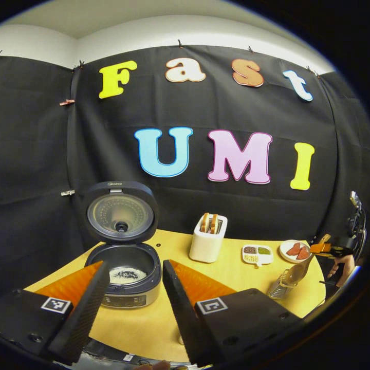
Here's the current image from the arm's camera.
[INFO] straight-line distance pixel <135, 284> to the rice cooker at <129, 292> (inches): 1.3
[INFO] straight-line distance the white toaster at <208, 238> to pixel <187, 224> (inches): 14.8
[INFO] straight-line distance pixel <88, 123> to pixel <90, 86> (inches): 13.7
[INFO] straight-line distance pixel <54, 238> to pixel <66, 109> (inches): 41.1
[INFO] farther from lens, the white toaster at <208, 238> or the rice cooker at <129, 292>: white toaster
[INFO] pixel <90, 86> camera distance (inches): 33.5
